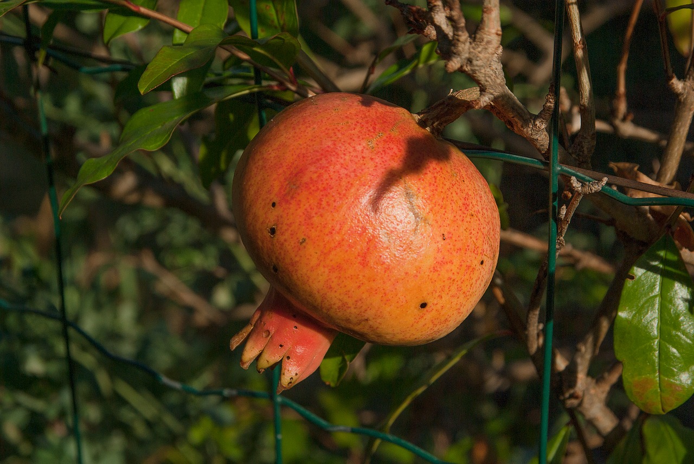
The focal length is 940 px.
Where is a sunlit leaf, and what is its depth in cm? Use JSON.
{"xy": [150, 133], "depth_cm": 30.5}
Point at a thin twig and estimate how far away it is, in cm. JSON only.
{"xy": [543, 267], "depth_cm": 29.9}
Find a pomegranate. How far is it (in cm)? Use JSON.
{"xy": [358, 230], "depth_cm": 26.9}
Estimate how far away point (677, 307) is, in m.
0.304
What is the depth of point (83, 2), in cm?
34.3
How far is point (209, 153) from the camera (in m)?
0.361
